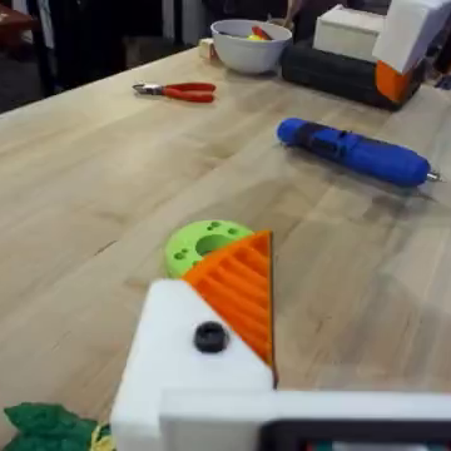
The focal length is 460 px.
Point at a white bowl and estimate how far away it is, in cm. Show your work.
Location: (251, 57)
Edge pixels: (214, 46), (286, 46)
Span in pixels = 286 − 214 = 72 px
Real span ≈ 13.0 cm
Depth = focal length × real span / span in pixels = 460 × 13.0 / 72 = 83.1 cm
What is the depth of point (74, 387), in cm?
30.9
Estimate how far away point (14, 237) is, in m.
0.427
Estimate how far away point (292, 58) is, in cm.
82.7
